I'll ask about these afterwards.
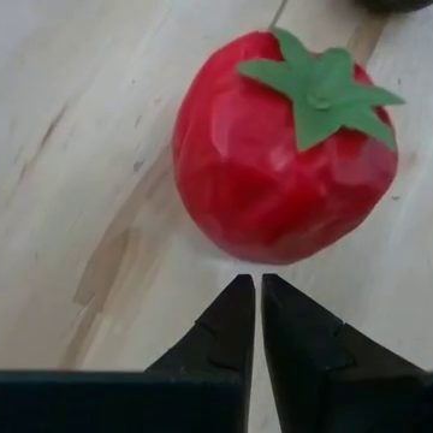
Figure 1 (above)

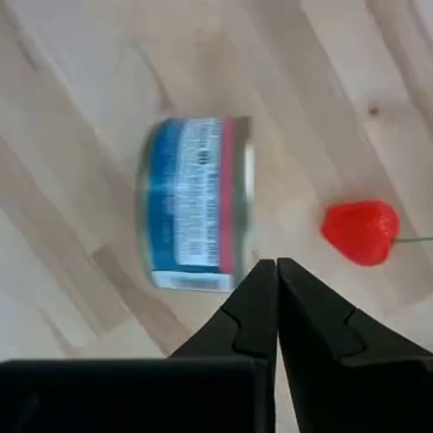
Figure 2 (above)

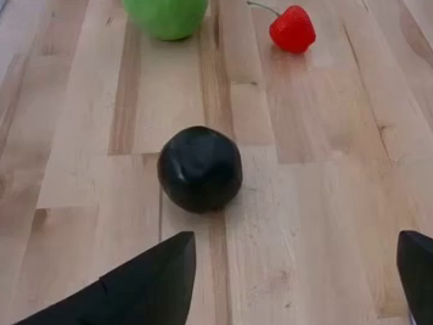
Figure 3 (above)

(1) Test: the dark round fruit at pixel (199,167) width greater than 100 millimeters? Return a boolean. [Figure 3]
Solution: false
